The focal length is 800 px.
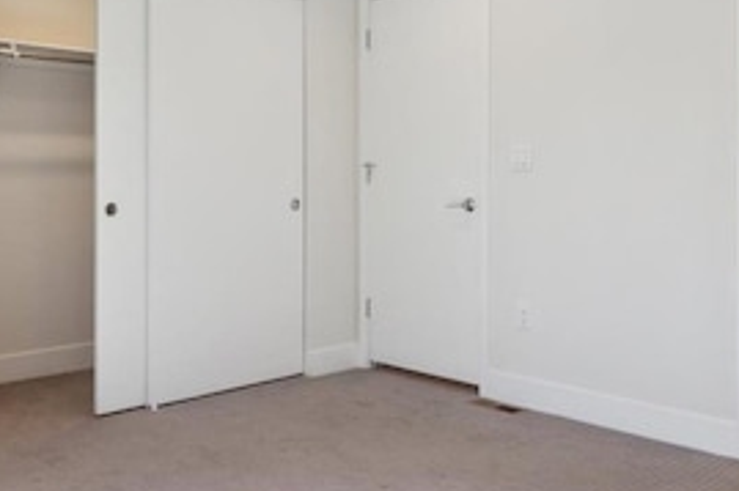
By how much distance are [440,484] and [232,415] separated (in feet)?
3.99

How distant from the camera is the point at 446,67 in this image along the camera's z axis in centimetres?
419

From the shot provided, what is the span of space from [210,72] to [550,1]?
171cm

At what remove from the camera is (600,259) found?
361 cm

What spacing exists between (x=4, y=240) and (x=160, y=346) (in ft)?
3.89

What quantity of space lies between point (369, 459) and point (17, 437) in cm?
150

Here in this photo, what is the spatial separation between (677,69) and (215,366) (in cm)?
260

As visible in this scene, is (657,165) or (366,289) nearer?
(657,165)

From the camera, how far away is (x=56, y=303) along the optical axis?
4553mm

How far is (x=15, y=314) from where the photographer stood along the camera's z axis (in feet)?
14.4

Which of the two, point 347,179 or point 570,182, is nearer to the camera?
point 570,182

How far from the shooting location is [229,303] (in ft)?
13.6

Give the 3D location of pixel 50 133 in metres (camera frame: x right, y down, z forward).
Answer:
(-1.79, -0.64, 4.45)

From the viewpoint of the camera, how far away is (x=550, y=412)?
3818mm

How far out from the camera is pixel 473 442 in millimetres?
3389

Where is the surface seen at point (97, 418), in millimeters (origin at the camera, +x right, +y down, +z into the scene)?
(-1240, 778, 3697)

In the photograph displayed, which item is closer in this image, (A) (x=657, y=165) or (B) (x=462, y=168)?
(A) (x=657, y=165)

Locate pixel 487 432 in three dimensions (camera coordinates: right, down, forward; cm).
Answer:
(51, 80, 354)

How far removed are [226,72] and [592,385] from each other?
2.35 m

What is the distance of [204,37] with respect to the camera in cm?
396

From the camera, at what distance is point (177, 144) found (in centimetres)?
389
